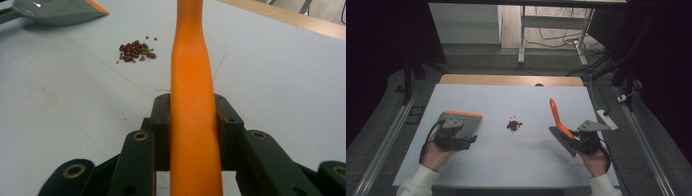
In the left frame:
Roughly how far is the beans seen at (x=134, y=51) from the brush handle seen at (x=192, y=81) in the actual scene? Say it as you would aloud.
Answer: twenty-three centimetres
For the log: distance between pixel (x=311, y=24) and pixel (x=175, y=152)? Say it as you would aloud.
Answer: forty-five centimetres
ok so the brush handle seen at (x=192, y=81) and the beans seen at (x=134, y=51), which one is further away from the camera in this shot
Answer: the beans
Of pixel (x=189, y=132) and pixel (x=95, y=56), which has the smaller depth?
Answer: pixel (x=189, y=132)
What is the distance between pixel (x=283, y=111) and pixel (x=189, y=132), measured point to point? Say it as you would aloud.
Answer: twenty centimetres
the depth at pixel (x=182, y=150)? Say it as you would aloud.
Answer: eight centimetres
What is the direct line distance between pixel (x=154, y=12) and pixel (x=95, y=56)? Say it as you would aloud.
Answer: seventeen centimetres
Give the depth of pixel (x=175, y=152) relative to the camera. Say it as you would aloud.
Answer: eight centimetres
